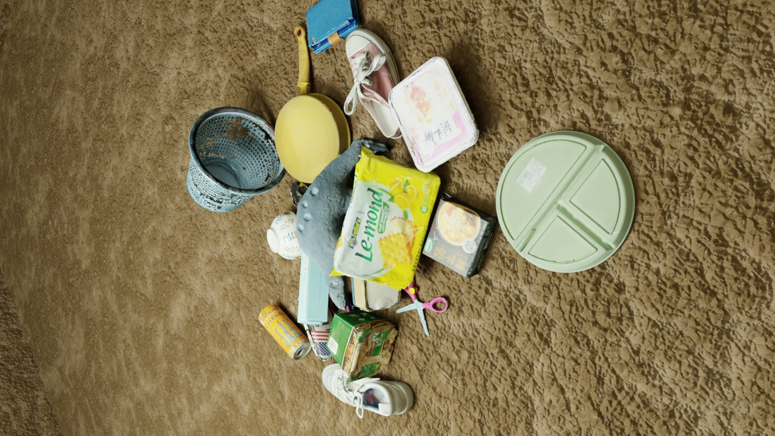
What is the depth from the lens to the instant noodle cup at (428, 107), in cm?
99.9
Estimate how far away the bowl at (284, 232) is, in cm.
127.9
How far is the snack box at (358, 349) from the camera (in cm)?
114.2
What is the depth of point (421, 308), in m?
1.084
